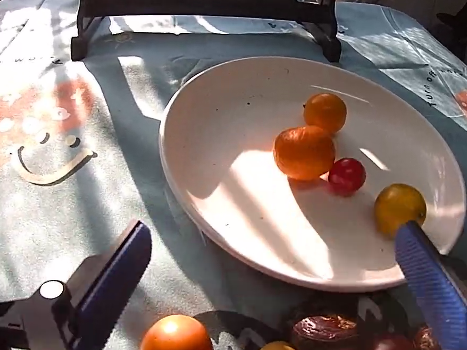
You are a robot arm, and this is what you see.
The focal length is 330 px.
One statement says the yellow fruit at column 400, row 210 is right of the image centre; another says it is left. Which should be rejected, the second or the first?
=> the second
If only the right half of the picture were kept, would the yellow fruit at column 400, row 210 be cropped out?
=> no
